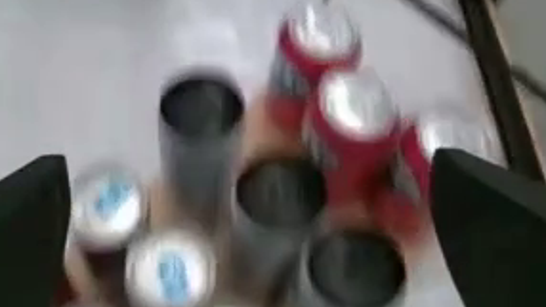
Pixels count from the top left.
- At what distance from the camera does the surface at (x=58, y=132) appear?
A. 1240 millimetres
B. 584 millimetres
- B. 584 millimetres
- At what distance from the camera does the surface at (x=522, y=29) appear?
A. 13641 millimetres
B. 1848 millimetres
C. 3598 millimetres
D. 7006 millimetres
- B. 1848 millimetres
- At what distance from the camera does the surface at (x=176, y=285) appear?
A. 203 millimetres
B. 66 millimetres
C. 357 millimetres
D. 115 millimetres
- C. 357 millimetres
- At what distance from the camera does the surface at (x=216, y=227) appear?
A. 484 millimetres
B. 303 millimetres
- A. 484 millimetres
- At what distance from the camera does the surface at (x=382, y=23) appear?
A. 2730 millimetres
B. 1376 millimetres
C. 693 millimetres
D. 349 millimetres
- C. 693 millimetres
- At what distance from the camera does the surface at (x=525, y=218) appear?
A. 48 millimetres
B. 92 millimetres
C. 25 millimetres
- B. 92 millimetres
